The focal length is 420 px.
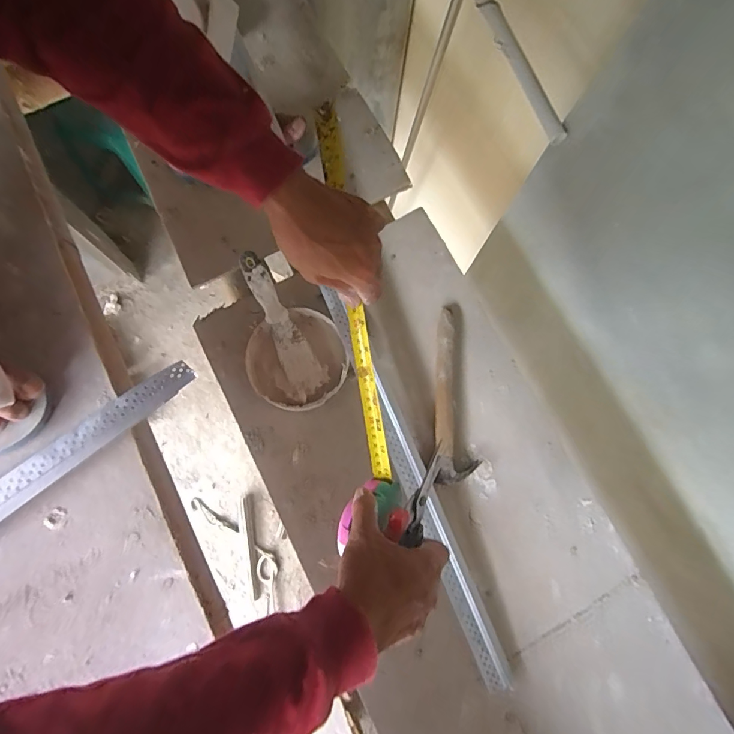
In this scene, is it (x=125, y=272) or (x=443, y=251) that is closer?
(x=443, y=251)

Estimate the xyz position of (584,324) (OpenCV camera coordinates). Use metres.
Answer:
(0.369, -0.074, 0.728)

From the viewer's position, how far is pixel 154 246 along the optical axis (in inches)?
82.38

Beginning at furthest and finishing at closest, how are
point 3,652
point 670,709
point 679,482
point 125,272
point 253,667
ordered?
1. point 125,272
2. point 679,482
3. point 670,709
4. point 3,652
5. point 253,667

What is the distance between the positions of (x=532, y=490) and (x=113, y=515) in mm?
532

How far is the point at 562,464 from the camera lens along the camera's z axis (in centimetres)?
61.8

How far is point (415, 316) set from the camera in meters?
0.64

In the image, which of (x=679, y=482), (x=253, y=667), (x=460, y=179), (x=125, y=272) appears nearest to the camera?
(x=253, y=667)

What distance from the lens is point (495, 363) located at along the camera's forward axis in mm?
638

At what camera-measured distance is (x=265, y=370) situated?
612mm

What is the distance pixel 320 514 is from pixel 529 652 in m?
0.33

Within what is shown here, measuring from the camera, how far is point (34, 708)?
0.23m

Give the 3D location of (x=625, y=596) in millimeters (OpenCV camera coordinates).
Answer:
(356, 317, 593)

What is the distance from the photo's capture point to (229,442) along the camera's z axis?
1.93m

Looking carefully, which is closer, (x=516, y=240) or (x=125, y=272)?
(x=516, y=240)

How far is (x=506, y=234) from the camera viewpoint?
0.76m

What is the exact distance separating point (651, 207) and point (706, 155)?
0.285ft

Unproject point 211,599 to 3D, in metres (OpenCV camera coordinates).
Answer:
(-0.156, 0.233, 0.409)

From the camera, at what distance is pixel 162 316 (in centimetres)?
203.3

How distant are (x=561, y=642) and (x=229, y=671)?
50.7cm

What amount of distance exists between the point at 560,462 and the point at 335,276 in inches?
18.32

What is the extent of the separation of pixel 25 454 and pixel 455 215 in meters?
1.20

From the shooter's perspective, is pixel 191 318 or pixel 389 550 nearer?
pixel 389 550
